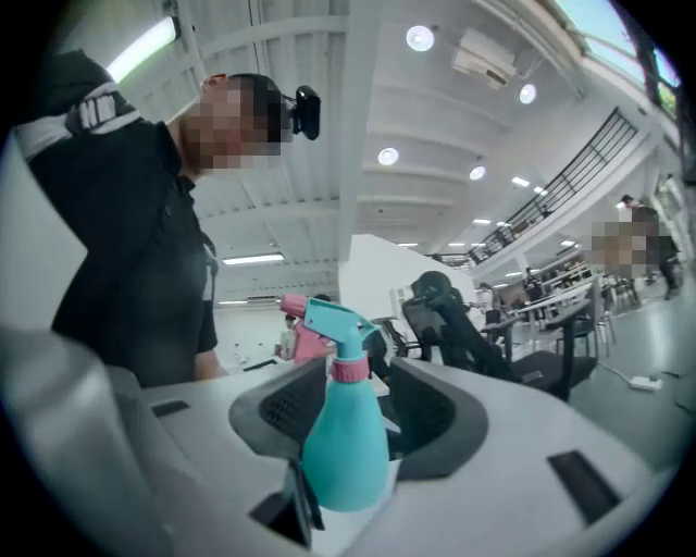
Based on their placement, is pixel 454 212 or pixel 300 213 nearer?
pixel 300 213

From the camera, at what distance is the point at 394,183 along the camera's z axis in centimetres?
539.1

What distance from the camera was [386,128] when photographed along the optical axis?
3.568 meters

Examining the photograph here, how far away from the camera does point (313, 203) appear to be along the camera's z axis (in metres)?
2.125

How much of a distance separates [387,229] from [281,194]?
20.361 ft

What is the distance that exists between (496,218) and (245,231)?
28.629 ft

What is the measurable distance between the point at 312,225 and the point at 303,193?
721 mm

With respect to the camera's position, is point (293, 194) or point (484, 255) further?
point (484, 255)

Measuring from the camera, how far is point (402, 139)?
12.777ft

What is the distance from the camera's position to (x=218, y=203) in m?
1.865

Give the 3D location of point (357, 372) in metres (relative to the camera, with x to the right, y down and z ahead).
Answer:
(0.002, 0.074, 0.117)

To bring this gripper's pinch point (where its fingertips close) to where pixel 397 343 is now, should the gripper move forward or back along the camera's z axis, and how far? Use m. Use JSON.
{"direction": "forward", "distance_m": 1.501}

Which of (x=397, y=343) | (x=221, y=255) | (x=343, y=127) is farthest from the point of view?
(x=221, y=255)

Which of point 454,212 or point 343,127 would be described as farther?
point 454,212

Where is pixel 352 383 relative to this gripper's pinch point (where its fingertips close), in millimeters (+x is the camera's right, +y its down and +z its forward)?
(6, 28, 7)

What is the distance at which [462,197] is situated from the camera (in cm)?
570.6

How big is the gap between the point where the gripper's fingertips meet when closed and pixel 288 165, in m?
2.091

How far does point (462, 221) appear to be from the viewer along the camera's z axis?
20.649ft

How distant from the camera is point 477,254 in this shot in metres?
6.203

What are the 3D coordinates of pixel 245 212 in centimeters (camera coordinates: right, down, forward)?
(-165.0, -99.1, 212.2)

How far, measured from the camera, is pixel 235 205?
198.1cm

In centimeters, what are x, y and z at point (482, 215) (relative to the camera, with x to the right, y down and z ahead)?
(545.6, -265.0, 570.7)

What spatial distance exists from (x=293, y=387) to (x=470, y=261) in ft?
27.994

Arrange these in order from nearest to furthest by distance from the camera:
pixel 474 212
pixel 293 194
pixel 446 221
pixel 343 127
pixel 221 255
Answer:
pixel 343 127 → pixel 293 194 → pixel 221 255 → pixel 474 212 → pixel 446 221

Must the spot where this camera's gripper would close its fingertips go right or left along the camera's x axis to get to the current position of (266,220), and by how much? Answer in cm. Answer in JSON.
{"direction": "left", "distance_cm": 128.9}

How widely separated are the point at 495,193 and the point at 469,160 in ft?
5.755

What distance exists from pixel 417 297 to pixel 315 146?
5.704ft
